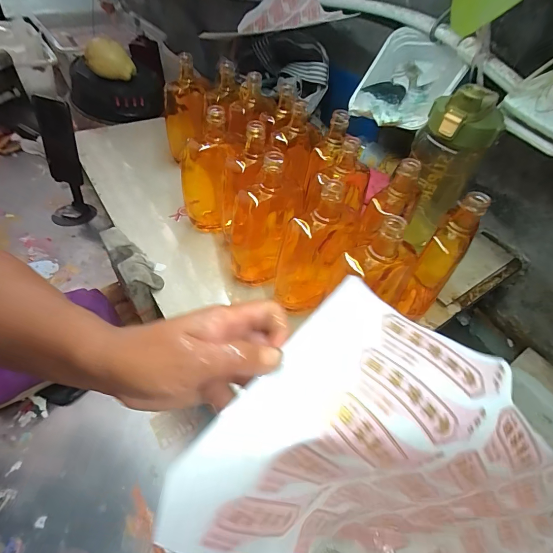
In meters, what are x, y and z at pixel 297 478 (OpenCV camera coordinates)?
(0.014, 0.139, 0.223)

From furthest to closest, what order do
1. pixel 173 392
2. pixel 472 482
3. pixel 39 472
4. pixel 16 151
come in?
pixel 16 151
pixel 39 472
pixel 472 482
pixel 173 392

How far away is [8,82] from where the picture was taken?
87.6 cm

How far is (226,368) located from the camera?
0.199m

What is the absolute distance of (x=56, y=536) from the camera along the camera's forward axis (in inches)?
15.29

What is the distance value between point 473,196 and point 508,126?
136 millimetres

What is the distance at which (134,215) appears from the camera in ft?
1.951

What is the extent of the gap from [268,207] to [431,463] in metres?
0.330

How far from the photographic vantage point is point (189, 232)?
0.579m

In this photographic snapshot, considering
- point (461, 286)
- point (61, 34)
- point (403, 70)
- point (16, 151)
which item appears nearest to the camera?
point (461, 286)

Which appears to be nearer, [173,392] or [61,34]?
[173,392]

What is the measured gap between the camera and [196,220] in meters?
0.563

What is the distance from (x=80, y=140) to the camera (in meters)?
0.697

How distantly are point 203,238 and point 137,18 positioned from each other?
107.3cm

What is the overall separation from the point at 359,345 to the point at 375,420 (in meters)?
0.051

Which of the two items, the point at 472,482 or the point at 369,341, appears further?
the point at 472,482

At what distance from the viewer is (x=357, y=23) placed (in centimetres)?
63.7

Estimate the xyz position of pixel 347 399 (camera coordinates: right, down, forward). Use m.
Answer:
(0.046, 0.080, 0.210)

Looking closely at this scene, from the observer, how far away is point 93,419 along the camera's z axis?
0.483m

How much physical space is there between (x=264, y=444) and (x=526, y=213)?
587 millimetres

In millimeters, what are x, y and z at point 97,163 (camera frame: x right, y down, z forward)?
(-367, -230, 665)

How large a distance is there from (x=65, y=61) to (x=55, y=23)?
0.441 feet
